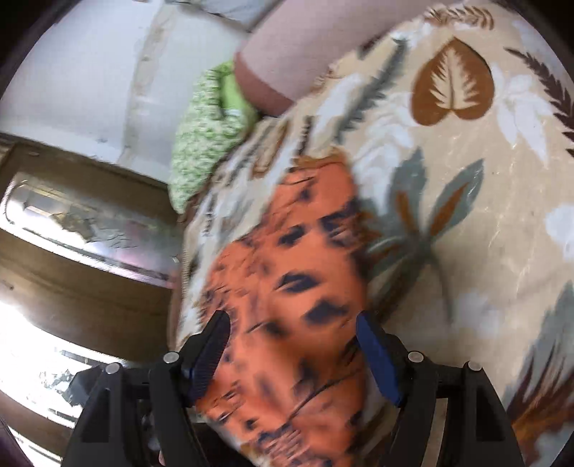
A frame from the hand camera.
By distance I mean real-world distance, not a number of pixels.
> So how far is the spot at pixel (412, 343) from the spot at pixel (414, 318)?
1.9 centimetres or so.
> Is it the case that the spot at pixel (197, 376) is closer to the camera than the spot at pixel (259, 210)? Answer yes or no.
yes
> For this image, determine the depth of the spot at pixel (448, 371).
The camera is 6.2 centimetres from the spot at pixel (448, 371).
